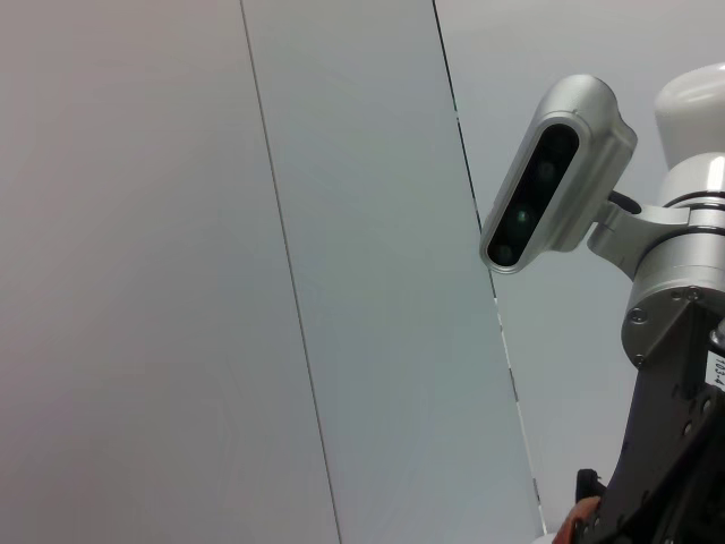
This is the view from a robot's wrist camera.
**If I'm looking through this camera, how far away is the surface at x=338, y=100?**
695 millimeters.

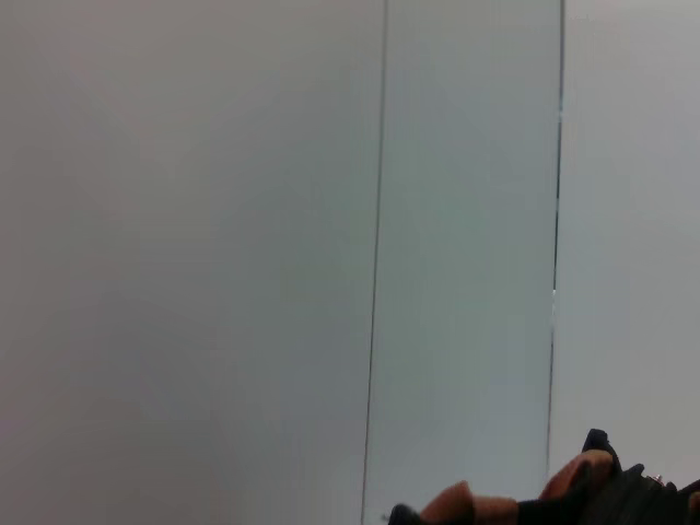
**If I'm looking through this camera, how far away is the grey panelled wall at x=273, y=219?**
523 millimeters.

